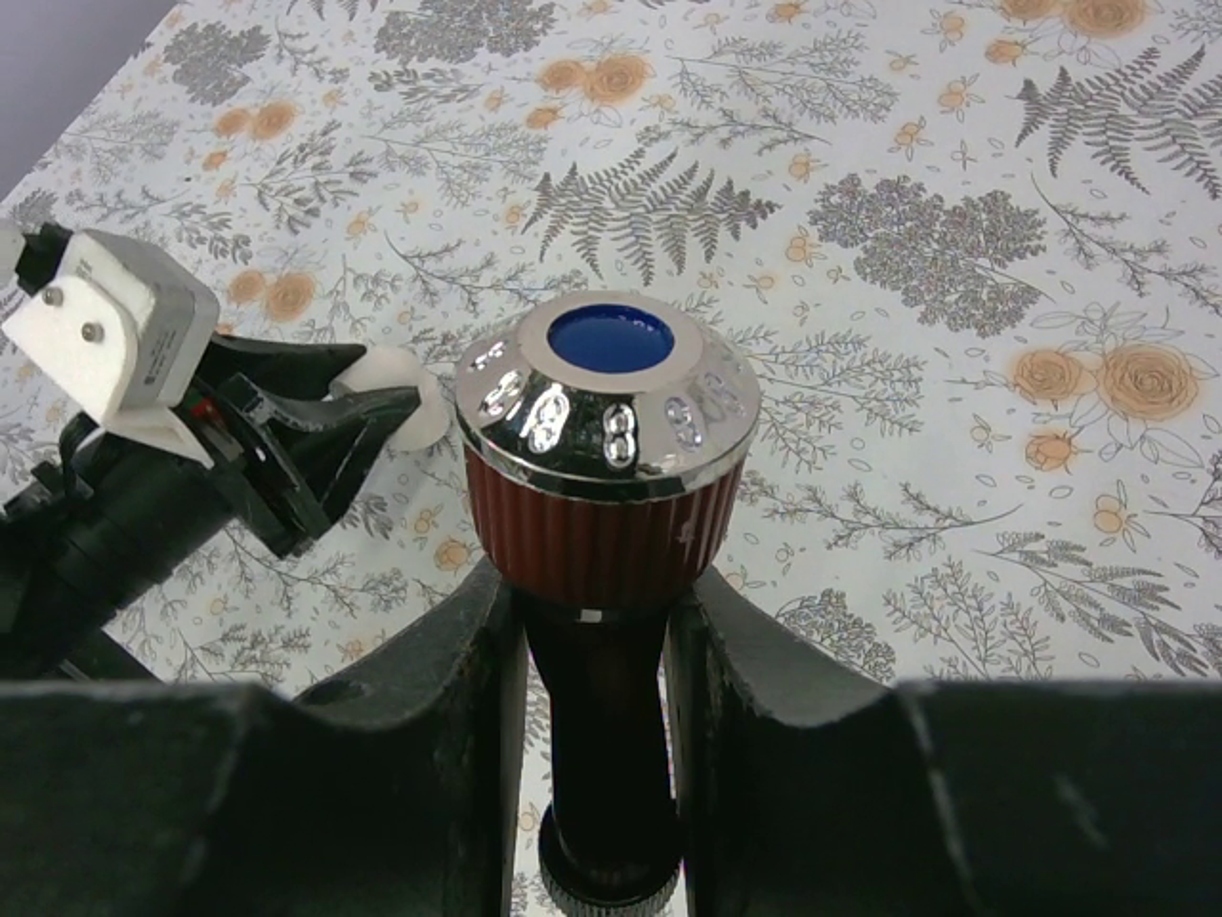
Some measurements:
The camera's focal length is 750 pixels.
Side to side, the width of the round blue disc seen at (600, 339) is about 1.6 centimetres.
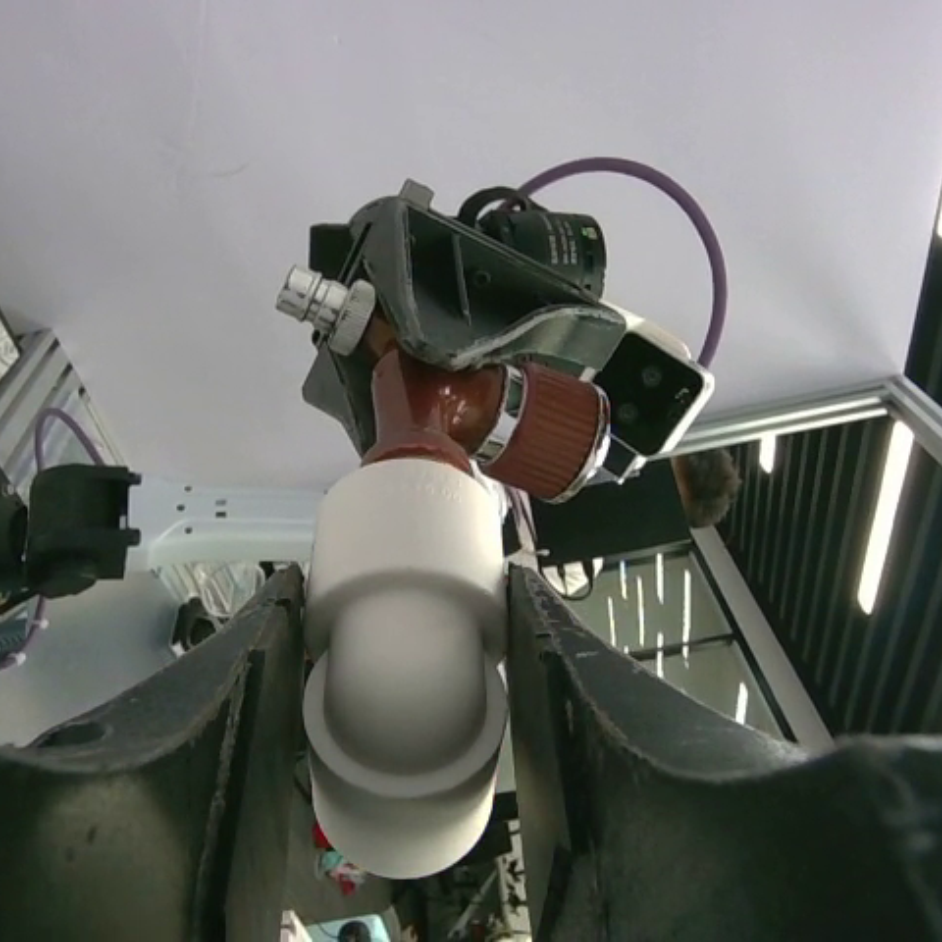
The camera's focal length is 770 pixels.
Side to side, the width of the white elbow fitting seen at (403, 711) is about 3.0 centimetres.
